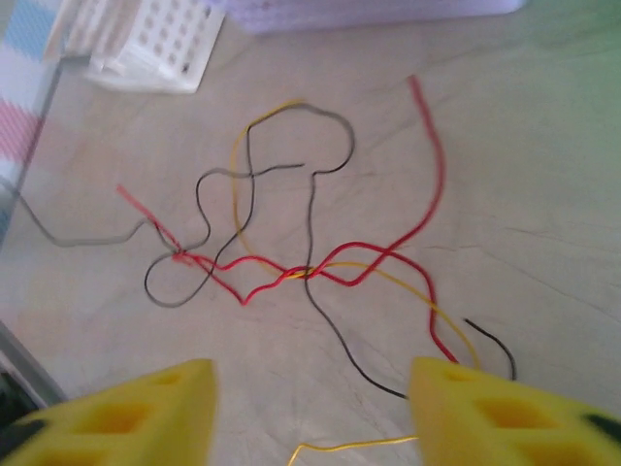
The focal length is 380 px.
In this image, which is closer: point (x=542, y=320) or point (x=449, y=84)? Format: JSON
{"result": "point (x=542, y=320)"}
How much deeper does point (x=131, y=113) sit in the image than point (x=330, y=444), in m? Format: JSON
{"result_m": 0.233}
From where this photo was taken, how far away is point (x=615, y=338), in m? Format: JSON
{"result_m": 0.165}
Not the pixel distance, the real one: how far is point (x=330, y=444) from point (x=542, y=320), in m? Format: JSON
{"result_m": 0.138}
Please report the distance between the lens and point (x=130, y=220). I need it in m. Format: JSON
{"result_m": 0.407}
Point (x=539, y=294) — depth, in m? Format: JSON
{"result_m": 0.184}
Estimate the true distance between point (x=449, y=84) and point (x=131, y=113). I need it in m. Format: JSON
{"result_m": 0.380}
